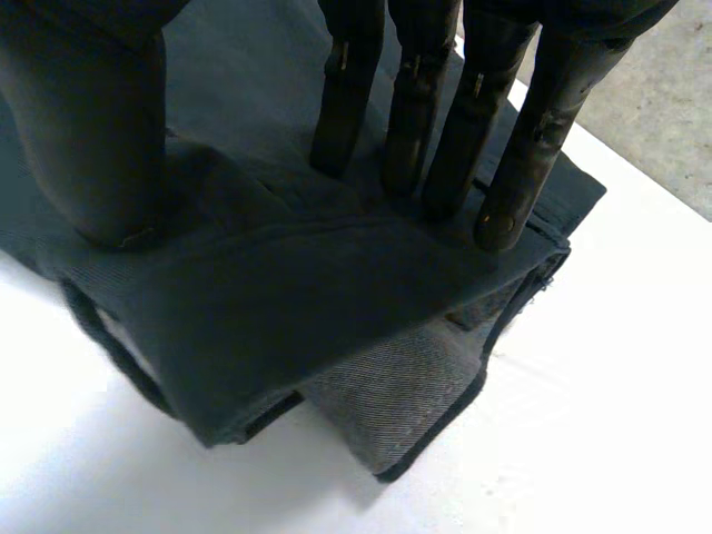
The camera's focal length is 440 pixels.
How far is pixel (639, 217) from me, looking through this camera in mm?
~394 millimeters
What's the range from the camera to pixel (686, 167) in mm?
~533 millimeters
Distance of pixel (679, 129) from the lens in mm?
~529 millimeters
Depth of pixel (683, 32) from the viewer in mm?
~505 millimeters
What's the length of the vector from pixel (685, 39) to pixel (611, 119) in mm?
~108 millimeters
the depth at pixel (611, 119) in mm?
~575 millimeters
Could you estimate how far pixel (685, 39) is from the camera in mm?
~505 millimeters
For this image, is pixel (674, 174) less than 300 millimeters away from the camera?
no
